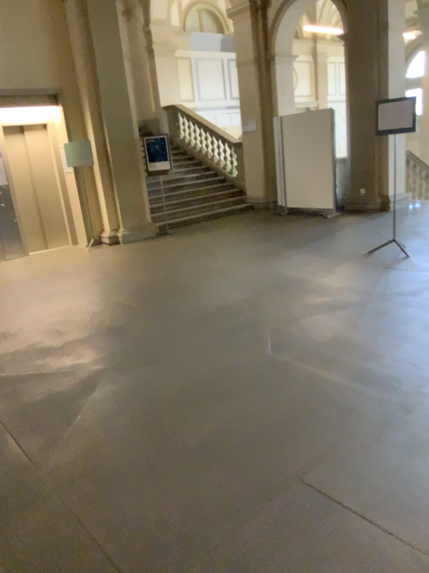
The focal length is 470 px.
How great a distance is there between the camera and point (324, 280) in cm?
499

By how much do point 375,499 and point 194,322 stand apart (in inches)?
97.5

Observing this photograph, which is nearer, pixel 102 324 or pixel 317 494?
pixel 317 494

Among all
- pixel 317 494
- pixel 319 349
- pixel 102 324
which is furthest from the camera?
pixel 102 324

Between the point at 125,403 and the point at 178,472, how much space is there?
32.2 inches

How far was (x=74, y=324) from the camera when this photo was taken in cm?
455

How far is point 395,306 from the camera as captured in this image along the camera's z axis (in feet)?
13.4

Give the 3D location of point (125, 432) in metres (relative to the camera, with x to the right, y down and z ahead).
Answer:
(-0.51, 0.87, 2.68)

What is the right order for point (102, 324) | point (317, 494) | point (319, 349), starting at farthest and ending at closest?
point (102, 324) → point (319, 349) → point (317, 494)

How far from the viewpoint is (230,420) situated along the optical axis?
8.84 feet

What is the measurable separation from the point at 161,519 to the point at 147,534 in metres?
0.09

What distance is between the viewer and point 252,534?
74.4 inches

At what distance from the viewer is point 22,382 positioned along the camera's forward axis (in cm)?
345

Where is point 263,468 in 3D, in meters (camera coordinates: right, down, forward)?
(0.24, 0.91, 2.28)

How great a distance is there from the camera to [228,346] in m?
3.67

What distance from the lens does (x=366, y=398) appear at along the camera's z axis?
2.77 meters

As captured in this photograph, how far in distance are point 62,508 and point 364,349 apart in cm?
223

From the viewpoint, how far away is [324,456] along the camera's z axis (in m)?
2.31

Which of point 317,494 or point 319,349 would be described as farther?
point 319,349

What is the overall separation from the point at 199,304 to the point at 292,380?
181 centimetres

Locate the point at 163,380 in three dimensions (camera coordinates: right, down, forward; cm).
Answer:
(-35, 69, 324)

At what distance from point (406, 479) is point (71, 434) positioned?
1.80 m
